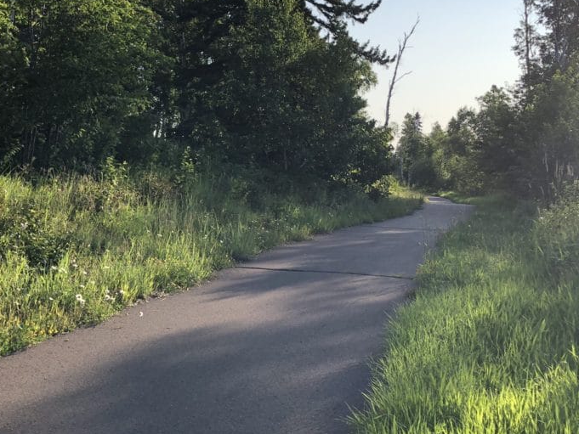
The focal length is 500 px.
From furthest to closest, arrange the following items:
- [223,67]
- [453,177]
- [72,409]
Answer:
[453,177], [223,67], [72,409]

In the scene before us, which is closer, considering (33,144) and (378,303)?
(378,303)

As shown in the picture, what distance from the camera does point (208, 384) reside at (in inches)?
149

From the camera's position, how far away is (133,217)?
28.3 ft

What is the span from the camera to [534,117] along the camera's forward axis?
17560 millimetres

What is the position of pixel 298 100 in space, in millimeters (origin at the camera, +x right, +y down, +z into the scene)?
(325, -4207, 17874)

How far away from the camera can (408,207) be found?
891 inches

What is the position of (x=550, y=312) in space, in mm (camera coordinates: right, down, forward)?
(2475, 909, 4598)

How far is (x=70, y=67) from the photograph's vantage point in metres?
10.7

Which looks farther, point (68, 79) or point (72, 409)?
point (68, 79)

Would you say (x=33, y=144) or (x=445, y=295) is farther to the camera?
(x=33, y=144)

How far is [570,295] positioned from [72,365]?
464cm

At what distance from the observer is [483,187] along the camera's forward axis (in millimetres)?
40906

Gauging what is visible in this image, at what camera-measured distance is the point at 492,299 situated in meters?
5.14

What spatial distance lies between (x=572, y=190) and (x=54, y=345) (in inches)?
349

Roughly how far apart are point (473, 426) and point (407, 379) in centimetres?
73

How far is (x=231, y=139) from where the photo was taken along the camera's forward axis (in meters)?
17.7

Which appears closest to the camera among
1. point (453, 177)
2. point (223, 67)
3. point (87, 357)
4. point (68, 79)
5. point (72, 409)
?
point (72, 409)

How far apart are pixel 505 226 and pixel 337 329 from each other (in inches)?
347

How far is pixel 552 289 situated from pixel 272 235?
6.11 m

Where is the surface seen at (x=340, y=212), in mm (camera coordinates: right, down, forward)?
(1640, -144, 15788)

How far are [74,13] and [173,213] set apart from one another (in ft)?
17.9

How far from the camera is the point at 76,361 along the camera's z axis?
13.8 feet
